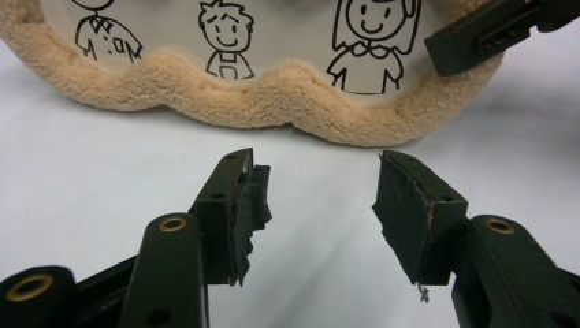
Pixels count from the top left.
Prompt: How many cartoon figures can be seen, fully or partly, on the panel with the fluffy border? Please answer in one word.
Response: Three

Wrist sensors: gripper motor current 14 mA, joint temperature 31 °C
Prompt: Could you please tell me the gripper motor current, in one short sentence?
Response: The gripper motor current is 14 mA.

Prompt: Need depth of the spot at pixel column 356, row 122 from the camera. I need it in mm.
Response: 187

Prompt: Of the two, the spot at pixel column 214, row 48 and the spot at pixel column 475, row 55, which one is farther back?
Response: spot at pixel column 214, row 48

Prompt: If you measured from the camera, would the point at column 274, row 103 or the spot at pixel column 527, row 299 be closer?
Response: spot at pixel column 527, row 299

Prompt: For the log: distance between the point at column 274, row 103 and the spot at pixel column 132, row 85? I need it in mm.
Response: 94

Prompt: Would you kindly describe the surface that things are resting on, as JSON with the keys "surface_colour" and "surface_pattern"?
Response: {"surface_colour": "white", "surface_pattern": "plain"}

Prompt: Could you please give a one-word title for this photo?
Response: Gripper

